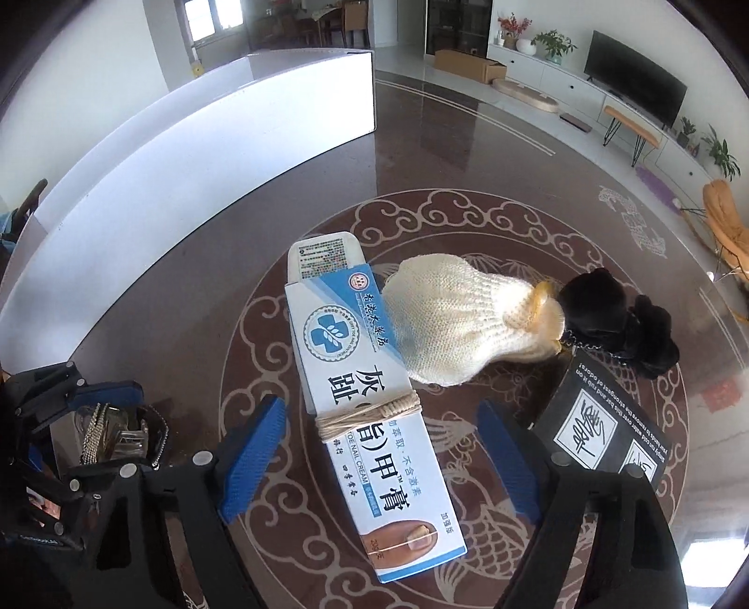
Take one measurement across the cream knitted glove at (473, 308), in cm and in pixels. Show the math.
Actual span ≈ 5.3 cm
Edges: (459, 257), (489, 362)
Span in the image = √((489 - 459)² + (362 - 257)²) = 109 px
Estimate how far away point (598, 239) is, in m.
0.20
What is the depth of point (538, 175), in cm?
24.3
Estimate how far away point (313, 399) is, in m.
0.11
